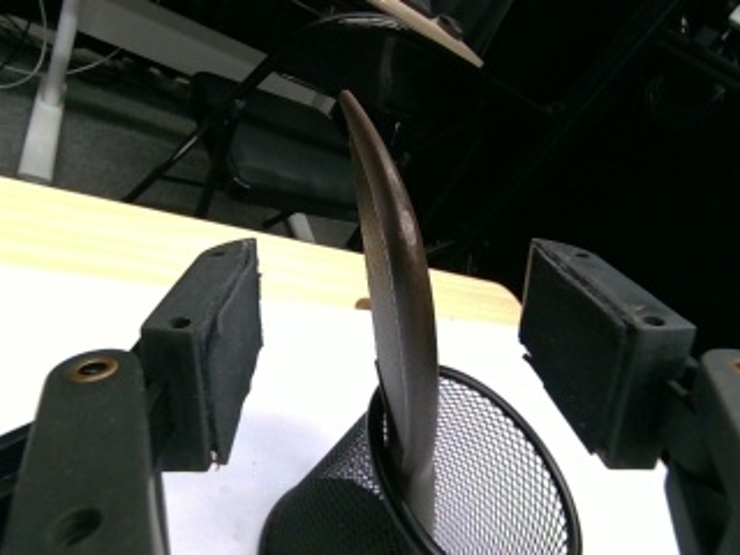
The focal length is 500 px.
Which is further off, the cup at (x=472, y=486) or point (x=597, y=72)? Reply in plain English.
Point (x=597, y=72) lies farther out.
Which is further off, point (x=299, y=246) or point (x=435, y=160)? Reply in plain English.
Point (x=435, y=160) lies farther out.
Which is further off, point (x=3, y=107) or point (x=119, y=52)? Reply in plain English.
Point (x=119, y=52) lies farther out.
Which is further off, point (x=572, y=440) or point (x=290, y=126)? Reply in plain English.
Point (x=290, y=126) lies farther out.
